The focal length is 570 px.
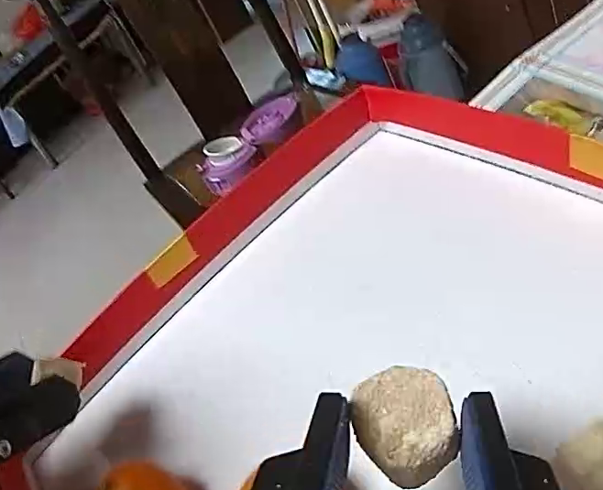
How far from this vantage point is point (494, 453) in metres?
0.090

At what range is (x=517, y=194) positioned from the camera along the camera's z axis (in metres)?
0.224

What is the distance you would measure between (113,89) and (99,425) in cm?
402.1

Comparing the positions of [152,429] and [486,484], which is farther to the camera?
[152,429]

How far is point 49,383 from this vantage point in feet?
0.592

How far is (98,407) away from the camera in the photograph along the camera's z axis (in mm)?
245

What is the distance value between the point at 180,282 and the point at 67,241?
243.5cm

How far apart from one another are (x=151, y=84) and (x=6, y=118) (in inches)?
39.64

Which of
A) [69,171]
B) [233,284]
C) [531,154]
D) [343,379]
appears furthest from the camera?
[69,171]

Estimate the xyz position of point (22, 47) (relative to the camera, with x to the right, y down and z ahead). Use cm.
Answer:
(-185.6, -127.1, 319.4)

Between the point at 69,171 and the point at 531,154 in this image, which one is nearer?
the point at 531,154

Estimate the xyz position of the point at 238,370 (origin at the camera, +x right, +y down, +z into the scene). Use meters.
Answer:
(-0.026, 0.050, 0.222)

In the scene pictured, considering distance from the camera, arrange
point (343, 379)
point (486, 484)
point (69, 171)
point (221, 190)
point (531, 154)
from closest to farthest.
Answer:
point (486, 484) → point (343, 379) → point (531, 154) → point (221, 190) → point (69, 171)

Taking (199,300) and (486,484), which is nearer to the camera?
(486,484)

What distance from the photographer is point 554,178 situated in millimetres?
216

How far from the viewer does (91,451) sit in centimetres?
22.8

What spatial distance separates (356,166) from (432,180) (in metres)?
0.046

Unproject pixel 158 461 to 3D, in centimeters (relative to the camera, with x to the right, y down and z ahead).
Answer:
(-5.9, 8.4, 20.7)

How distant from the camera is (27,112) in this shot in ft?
10.993

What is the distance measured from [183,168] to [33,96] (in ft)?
9.586

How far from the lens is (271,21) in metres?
1.116

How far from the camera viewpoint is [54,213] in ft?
9.173

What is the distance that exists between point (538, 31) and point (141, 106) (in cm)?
261.4
